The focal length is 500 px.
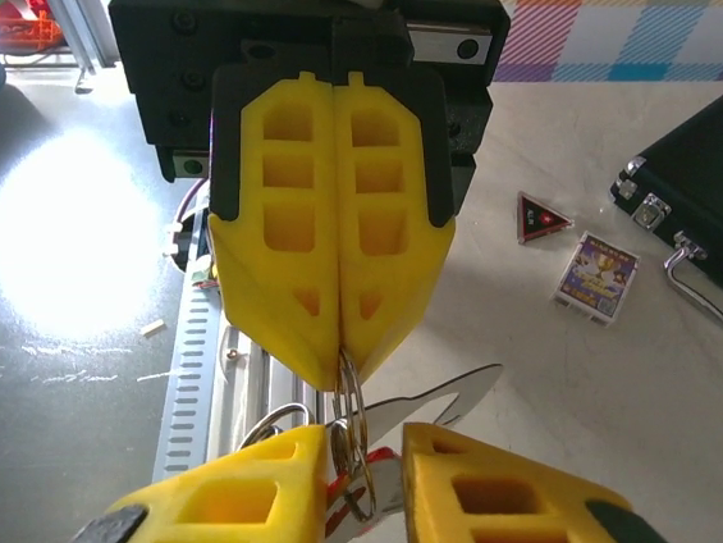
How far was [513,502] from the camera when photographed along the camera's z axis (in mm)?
72

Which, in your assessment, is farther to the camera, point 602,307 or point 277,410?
point 602,307

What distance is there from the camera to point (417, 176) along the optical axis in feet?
0.34

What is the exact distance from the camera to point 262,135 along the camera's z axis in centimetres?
10.3

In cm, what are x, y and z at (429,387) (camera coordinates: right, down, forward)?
(6.0, 10.2, 44.6)

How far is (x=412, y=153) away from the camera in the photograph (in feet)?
0.35

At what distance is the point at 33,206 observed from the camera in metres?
0.53

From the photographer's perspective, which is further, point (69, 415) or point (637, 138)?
point (637, 138)

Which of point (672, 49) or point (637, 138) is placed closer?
point (637, 138)

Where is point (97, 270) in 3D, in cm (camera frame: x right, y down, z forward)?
(-26.3, -0.1, 49.6)

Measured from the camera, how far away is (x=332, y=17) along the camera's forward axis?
0.12 metres

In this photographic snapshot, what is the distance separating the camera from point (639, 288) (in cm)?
50.8

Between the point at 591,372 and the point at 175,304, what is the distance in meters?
0.39

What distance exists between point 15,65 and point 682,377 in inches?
34.16

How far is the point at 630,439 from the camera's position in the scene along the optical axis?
0.43m

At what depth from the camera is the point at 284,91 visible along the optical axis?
0.354 ft

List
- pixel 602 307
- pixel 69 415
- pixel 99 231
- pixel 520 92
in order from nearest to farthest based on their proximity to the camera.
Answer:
pixel 69 415 < pixel 602 307 < pixel 99 231 < pixel 520 92

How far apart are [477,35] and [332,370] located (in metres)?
0.10

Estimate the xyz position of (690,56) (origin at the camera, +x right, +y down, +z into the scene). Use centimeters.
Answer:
(48.3, -31.5, 73.1)

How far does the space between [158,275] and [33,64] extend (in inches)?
16.01

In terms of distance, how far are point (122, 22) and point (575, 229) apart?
1.704 feet

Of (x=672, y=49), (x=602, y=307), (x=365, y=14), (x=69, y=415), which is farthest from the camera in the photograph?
(x=672, y=49)

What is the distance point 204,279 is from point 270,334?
1.347 feet
